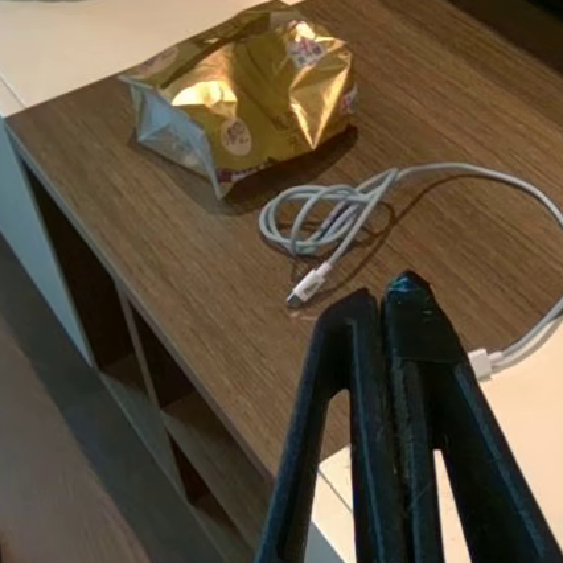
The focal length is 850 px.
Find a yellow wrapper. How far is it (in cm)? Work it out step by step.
Position in the image: (247, 90)
Opposite edges: (148, 147), (345, 44)
Apparent size = sqrt((345 - 148)^2 + (147 - 44)^2) = 222 px
True size ≈ 14.8 cm
Depth = focal length * true size / apparent size = 850 * 14.8 / 222 = 56.7 cm
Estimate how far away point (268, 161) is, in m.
0.532
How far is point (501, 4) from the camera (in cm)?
69.8
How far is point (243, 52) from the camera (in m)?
0.552
